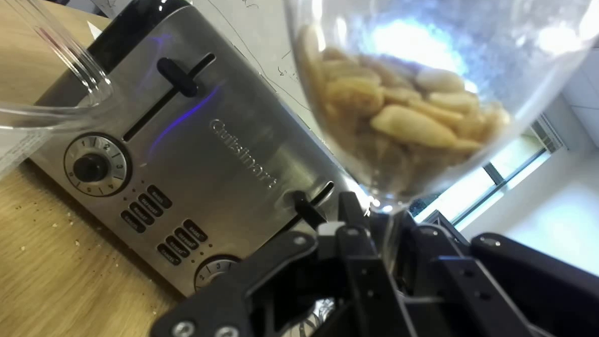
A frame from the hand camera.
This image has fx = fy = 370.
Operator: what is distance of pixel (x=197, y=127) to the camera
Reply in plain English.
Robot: The camera sees pixel (x=197, y=127) at a depth of 0.293 m.
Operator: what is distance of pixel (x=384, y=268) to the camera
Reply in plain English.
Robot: The camera sees pixel (x=384, y=268) at a depth of 0.099 m.
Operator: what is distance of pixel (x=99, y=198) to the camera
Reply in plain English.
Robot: The camera sees pixel (x=99, y=198) at a depth of 0.303 m.
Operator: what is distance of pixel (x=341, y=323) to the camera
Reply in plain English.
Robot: The camera sees pixel (x=341, y=323) at a depth of 0.087 m.
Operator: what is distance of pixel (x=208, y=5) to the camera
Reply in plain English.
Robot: The camera sees pixel (x=208, y=5) at a depth of 1.060 m.
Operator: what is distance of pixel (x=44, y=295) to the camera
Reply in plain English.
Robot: The camera sees pixel (x=44, y=295) at a depth of 0.234 m.
